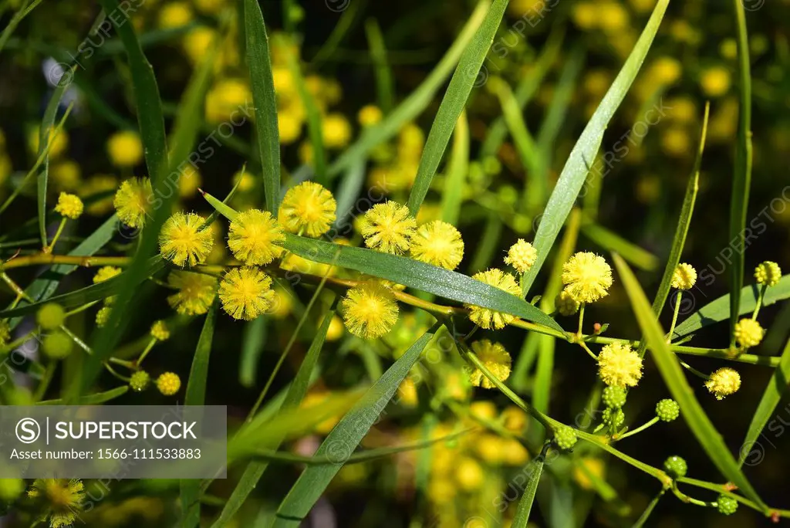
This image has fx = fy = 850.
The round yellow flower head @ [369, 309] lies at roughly 5.5 in from the camera.
